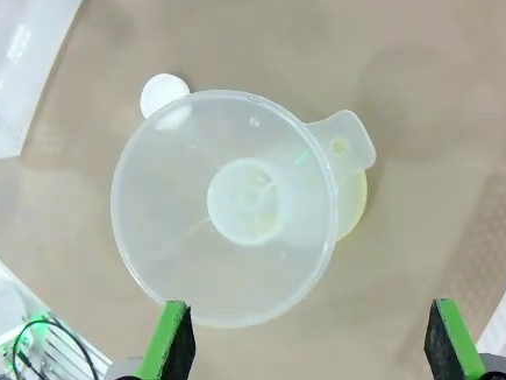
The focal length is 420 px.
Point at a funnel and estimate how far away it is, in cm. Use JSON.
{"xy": [236, 197], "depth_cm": 22.2}
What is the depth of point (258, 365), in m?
0.409
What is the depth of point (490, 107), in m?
0.338
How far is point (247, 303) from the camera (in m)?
0.183
